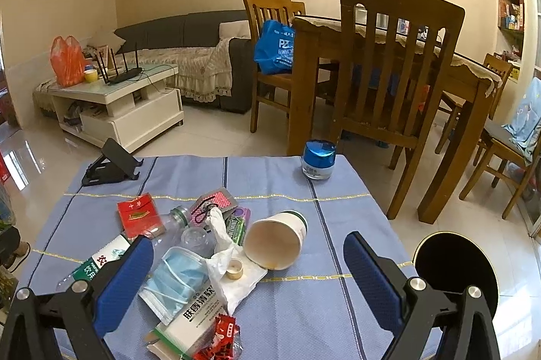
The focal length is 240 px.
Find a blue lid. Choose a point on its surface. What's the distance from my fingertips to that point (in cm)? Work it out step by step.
Where the fingertips would meet: pixel (249, 233), depth ≈ 12.9 cm
Blue lid: pixel (320, 152), depth ≈ 42.2 cm
Forward = object depth - fingertip depth = 42.2 - 12.9 = 29.3 cm
Right of the fingertips ≈ 13.4 cm
Down from the fingertips ≈ -6.7 cm
Total distance = √(forward² + right² + down²) = √(29.3² + 13.4² + (-6.7)²) = 32.9 cm
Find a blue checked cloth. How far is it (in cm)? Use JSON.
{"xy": [314, 341], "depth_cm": 20.6}
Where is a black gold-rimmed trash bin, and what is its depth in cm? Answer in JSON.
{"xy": [437, 256], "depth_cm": 36.3}
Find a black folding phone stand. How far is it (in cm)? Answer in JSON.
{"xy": [98, 173], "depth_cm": 45.5}
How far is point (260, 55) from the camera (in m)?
1.203
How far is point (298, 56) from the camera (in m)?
0.787
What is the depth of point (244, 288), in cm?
24.8
